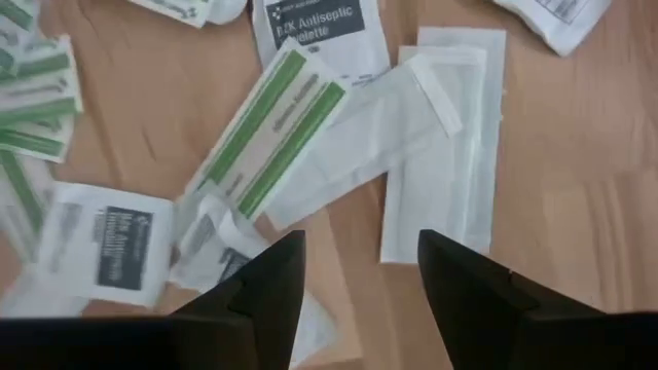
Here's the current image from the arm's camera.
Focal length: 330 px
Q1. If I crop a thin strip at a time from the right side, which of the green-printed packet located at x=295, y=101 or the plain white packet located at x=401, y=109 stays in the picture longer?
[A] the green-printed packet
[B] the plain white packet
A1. A

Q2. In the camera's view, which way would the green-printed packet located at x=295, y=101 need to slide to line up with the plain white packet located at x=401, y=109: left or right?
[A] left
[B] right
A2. B

